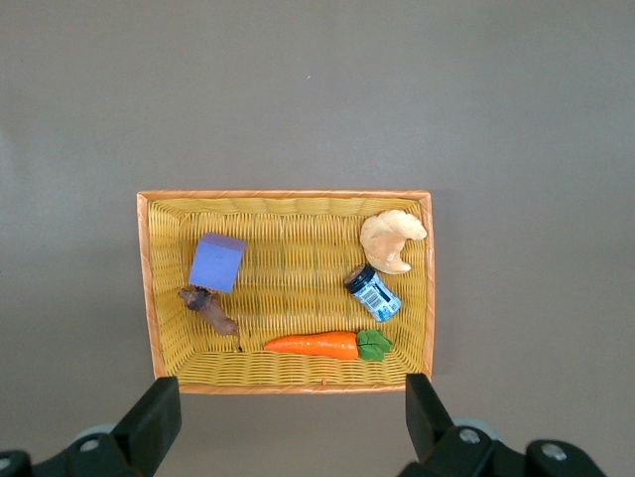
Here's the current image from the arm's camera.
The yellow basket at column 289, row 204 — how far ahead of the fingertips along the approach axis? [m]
0.382 m.
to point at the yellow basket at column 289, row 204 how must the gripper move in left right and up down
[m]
0.028 m left, then 0.066 m up.
